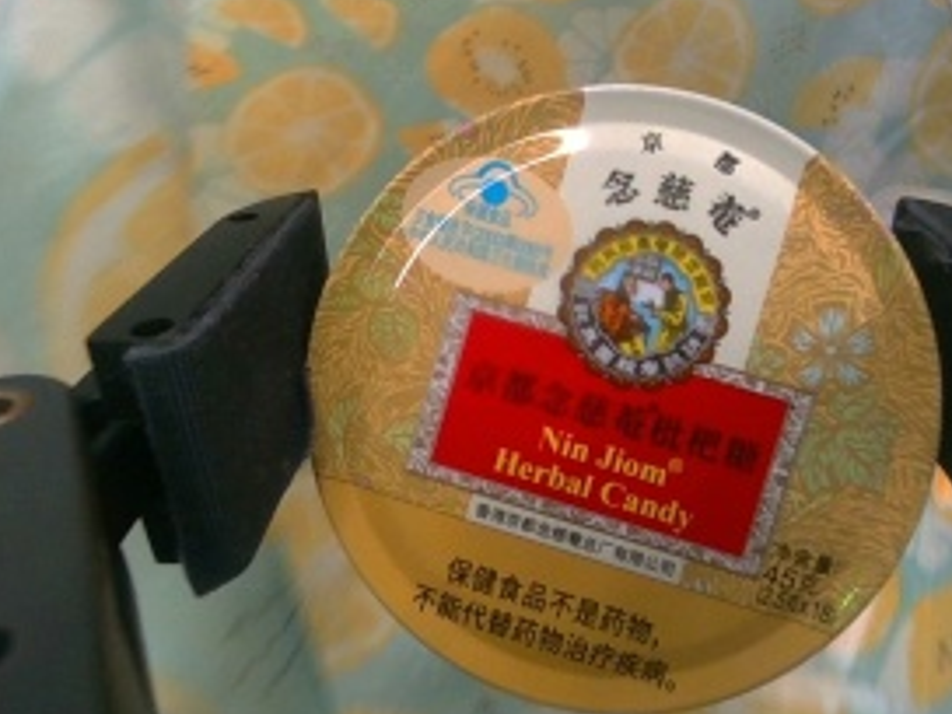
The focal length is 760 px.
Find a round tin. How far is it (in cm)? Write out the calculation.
Location: (628, 365)
Edges: (316, 400), (939, 400)
Size in the image = 939 - 316 = 623 px
Real size ≈ 6.4 cm
Distance from the camera = focal length * real size / size in the image = 760 * 6.4 / 623 = 7.8 cm
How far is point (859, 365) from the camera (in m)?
0.07
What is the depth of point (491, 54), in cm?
26.7
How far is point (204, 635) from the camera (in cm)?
17.8
